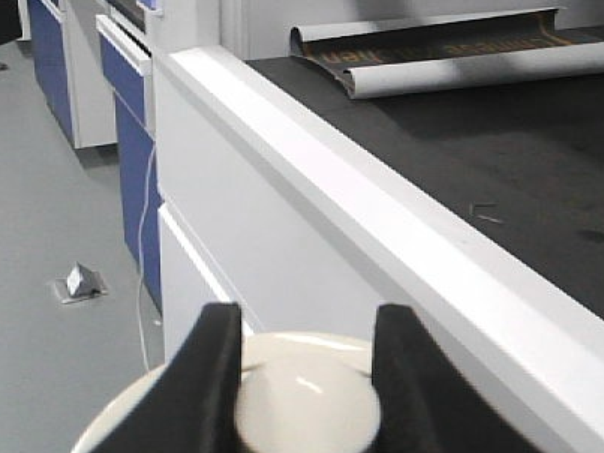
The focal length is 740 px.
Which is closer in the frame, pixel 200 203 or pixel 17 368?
pixel 200 203

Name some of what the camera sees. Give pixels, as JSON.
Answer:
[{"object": "cream-white lid", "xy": [110, 422]}]

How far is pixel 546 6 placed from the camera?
104.7cm

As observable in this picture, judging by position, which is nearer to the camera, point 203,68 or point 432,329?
point 432,329

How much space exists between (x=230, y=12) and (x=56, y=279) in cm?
131.4

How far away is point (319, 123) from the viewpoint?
637 millimetres

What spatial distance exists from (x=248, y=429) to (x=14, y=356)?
1.73m

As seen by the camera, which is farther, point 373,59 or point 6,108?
point 6,108

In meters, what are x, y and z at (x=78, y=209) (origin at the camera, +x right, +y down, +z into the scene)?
(-0.692, -0.055, 2.309)

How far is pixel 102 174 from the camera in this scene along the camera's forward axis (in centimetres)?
252.4

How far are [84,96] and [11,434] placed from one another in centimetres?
128.8

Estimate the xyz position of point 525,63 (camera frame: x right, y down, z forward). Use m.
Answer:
(0.246, -0.180, 0.805)

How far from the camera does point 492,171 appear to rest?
2.024 ft

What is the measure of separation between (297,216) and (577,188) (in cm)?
22.7

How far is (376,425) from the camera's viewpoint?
0.366ft

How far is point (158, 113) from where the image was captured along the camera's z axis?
970mm

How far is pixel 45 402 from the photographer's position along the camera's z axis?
1.57 metres

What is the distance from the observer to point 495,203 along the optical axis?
1.854 ft
